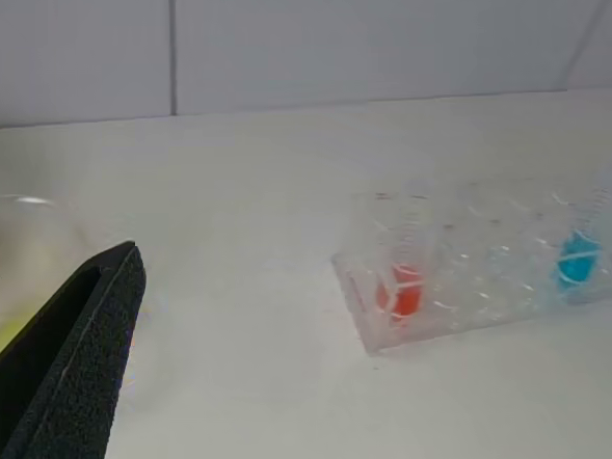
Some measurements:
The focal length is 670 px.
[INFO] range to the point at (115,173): 55.1 cm
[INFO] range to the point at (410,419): 44.4 cm
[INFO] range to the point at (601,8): 62.3 cm
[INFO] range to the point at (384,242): 53.4 cm
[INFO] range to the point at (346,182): 57.9 cm
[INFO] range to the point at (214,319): 47.9 cm
